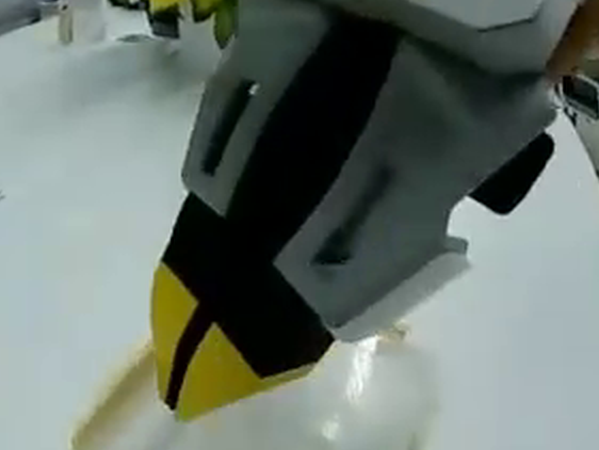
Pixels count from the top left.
**Question:** i need the depth for pixel (22,274)
Write numbers in words.
**Answer:** Twenty-eight centimetres

**Question:** I'd like to know which is nearer the camera: the container at (342,399) or the yellow latch at (109,410).
**Answer:** The yellow latch

**Question:** How much depth separates pixel (416,440) from pixel (570,190)? Write numbers in words.
**Answer:** Twenty-nine centimetres

